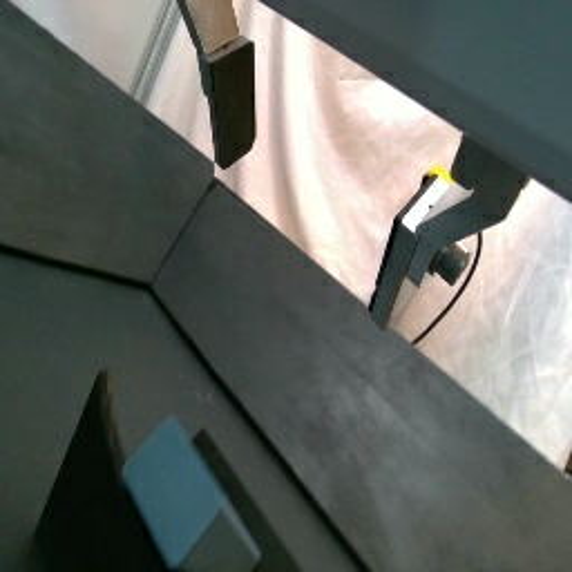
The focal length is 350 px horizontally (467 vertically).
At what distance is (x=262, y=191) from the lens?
711mm

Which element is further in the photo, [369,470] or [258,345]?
[258,345]

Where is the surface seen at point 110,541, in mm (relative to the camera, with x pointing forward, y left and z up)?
(151, 73, -83)

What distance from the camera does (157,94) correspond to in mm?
906

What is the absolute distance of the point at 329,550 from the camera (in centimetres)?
31.0

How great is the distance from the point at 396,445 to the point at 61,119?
1.545 feet

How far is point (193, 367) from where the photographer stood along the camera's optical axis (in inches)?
16.31

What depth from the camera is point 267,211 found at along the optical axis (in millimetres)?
698

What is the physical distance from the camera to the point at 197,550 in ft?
0.438

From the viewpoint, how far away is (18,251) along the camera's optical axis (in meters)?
0.356

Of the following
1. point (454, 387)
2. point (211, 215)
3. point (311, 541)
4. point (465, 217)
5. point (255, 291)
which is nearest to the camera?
point (465, 217)

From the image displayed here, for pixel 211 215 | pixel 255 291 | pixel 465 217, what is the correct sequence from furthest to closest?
1. pixel 211 215
2. pixel 255 291
3. pixel 465 217

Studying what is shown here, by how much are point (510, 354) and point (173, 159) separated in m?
0.523

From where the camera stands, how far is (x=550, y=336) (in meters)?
0.404

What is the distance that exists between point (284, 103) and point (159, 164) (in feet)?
0.996

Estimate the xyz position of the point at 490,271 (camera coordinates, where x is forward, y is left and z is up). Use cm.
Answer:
(48.7, -29.6, 1.8)

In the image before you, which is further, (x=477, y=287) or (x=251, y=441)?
(x=477, y=287)

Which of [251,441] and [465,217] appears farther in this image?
[251,441]

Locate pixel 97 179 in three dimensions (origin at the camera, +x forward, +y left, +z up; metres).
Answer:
(0.440, 0.231, 0.103)

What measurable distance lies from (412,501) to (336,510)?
0.075 meters

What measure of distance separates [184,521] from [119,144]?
0.443 m

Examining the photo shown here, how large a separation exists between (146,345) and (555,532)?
429mm

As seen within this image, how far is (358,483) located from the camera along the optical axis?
0.347 metres
